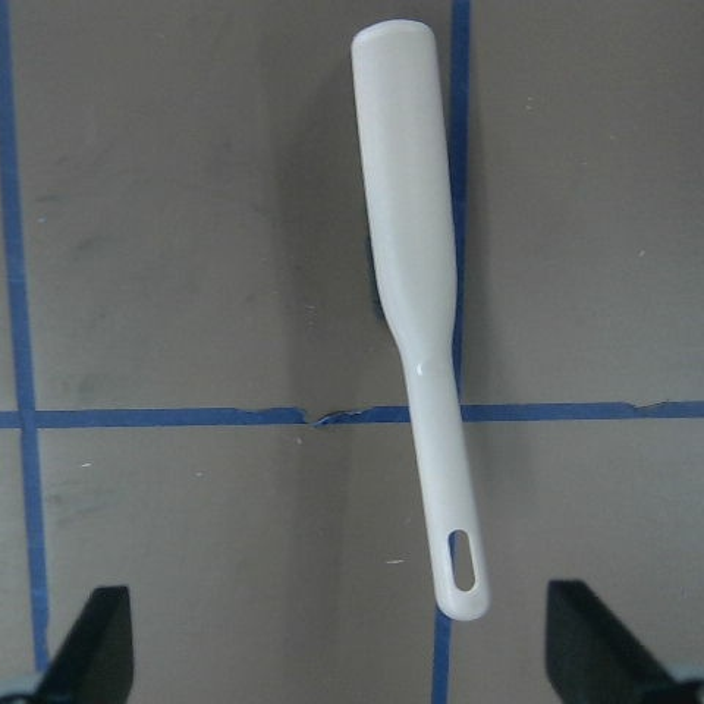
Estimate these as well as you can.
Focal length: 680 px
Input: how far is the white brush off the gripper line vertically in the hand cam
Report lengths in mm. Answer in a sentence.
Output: In the eye-in-hand camera, the up/down gap between the gripper's aim and the white brush is 137mm up.
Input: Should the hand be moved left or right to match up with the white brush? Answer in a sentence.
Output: To center on the white brush, the arm must translate right.
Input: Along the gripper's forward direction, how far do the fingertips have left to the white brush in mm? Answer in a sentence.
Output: To be level with the white brush, the gripper must still advance 165mm.
